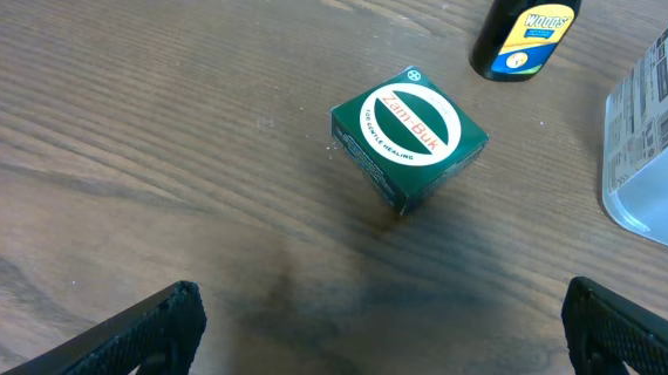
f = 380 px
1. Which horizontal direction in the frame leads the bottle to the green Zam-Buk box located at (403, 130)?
Left
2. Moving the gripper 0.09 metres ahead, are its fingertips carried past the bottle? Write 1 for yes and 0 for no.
0
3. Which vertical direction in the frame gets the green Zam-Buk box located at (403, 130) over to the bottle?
Up
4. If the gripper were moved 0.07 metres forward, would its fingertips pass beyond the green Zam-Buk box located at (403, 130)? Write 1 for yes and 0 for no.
0
